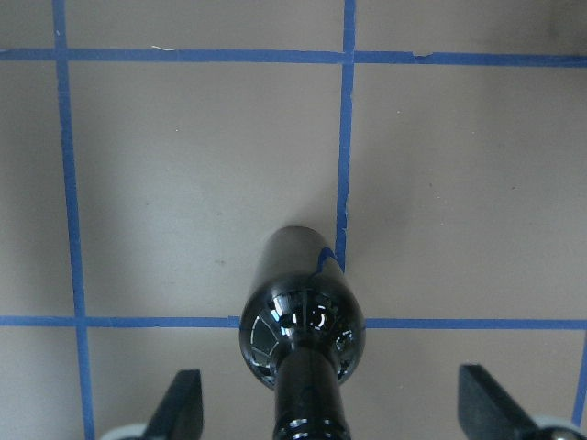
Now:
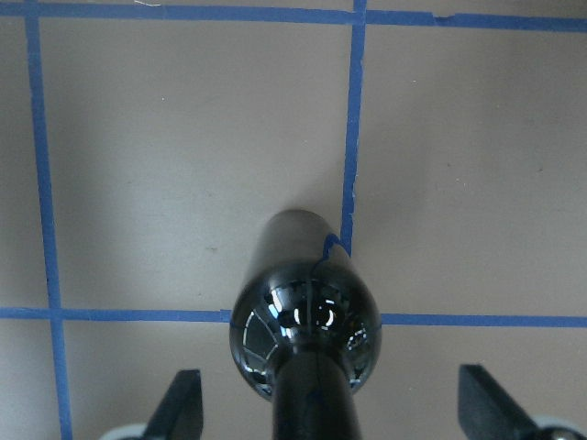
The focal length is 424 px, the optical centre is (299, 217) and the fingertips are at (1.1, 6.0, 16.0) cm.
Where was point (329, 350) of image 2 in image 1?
[321, 347]
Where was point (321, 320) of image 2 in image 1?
[314, 322]
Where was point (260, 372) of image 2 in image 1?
[265, 366]
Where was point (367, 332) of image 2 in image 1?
[352, 332]
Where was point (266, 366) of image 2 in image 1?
[269, 360]
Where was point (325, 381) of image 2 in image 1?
[316, 372]
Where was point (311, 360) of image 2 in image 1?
[305, 355]
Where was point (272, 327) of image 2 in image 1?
[274, 328]
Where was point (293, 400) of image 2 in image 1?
[291, 388]
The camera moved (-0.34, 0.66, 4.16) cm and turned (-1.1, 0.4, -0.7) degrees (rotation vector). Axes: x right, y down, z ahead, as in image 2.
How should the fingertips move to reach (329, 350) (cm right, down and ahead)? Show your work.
Match in image 1: (321, 347)
Lens distortion: small
Corrected for the turn = (321, 347) rotated by (1.1, -0.4, 0.7) degrees = (316, 338)
Parallax in x = 316 − 329 = -13 px
Pixels from centre = 316 − 299 = 17 px
Depth = (focal length × move right − pixels from centre × move ahead) / parallax = (424 × (-0.34) − 17 × 4.16) / (-13) = (-144.16 − 70.72) / (-13) = -214.88 / (-13) = 16.5 cm
Right of the camera = (x − centre x) × depth / focal length = (329 − 299) × 16.5 / 424 = 1.2 cm
Down from the camera = (y − centre y) × depth / focal length = (350 − 217) × 16.5 / 424 = 5.2 cm
Offset = (right, down, depth) − fingertips = (1.2, 5.2, 16.5) − (1.1, 6.0, 16.0) = (0.1, -0.8, 0.5) cm
Would closing now pinch that exact spot? maybe
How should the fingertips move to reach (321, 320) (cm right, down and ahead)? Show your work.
Match in image 1: (314, 322)
Lens distortion: small
Corrected for the turn = (314, 322) rotated by (1.1, -0.4, 0.7) degrees = (310, 314)
Parallax in x = 310 − 321 = -11 px
Pixels from centre = 310 − 299 = 11 px
Depth = (focal length × move right − pixels from centre × move ahead) / parallax = (424 × (-0.34) − 11 × 4.16) / (-11) = (-144.16 − 45.76) / (-11) = -189.92 / (-11) = 17.3 cm
Right of the camera = (x − centre x) × depth / focal length = (321 − 299) × 17.3 / 424 = 0.9 cm
Down from the camera = (y − centre y) × depth / focal length = (320 − 217) × 17.3 / 424 = 4.2 cm
Offset = (right, down, depth) − fingertips = (0.9, 4.2, 17.3) − (1.1, 6.0, 16.0) = (-0.2, -1.8, 1.3) cm
Would closing now pinch that exact spot? maybe
